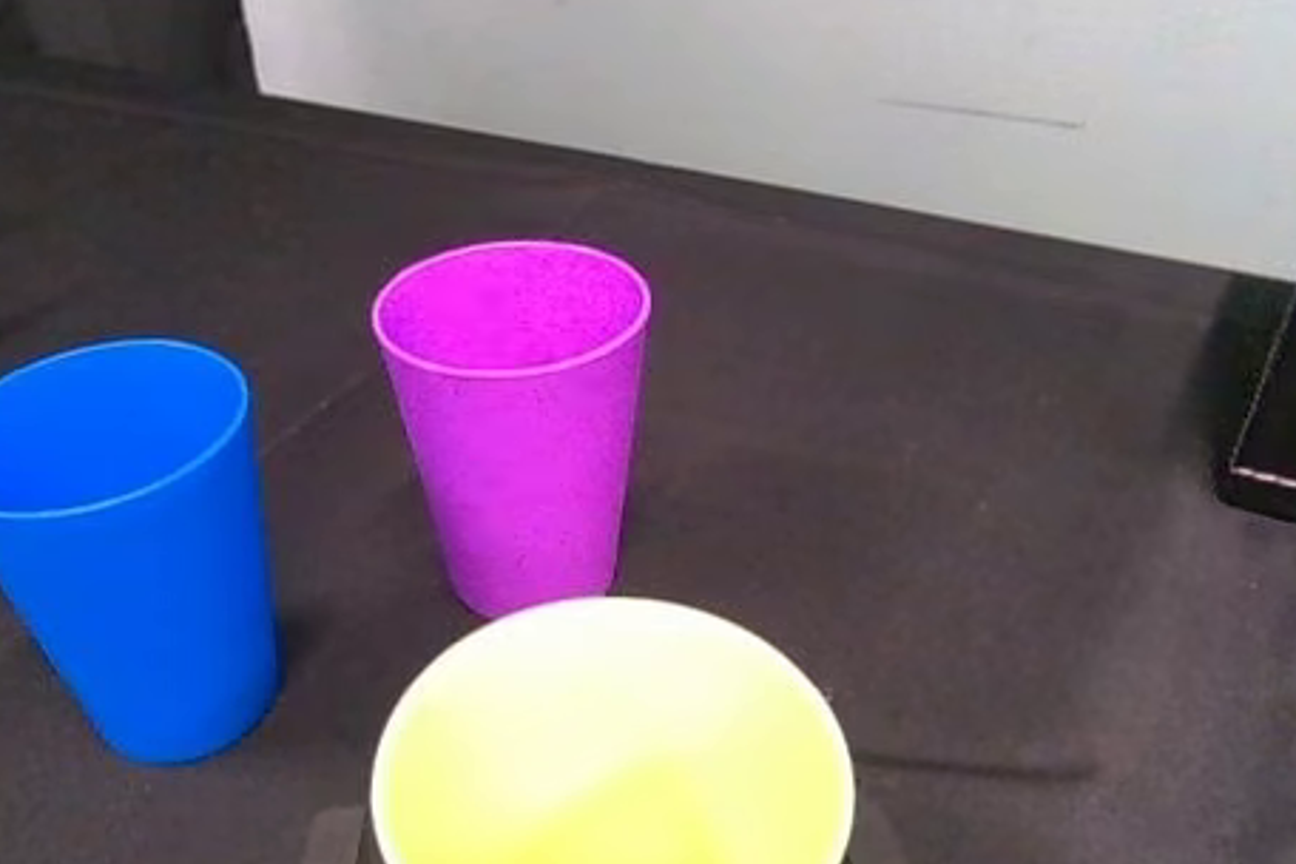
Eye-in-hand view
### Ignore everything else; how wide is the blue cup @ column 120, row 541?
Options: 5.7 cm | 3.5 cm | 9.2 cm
5.7 cm

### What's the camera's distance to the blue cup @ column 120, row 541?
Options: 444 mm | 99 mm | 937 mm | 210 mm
210 mm

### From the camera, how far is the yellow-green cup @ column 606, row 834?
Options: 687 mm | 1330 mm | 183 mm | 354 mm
183 mm

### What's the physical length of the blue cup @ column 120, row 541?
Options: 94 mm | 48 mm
94 mm

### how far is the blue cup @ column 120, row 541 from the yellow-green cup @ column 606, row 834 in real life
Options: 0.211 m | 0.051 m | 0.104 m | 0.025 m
0.104 m

